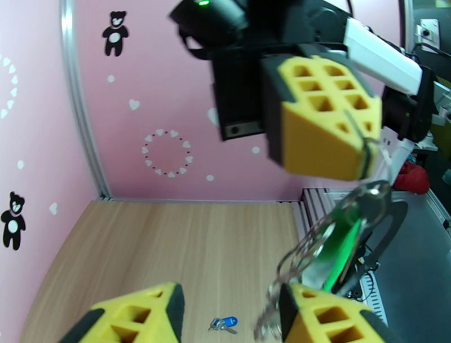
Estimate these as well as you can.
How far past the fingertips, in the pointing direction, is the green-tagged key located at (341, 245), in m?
Approximately 0.009 m.
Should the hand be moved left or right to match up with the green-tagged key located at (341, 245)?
Right.
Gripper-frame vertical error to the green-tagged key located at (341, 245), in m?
Up 0.016 m.
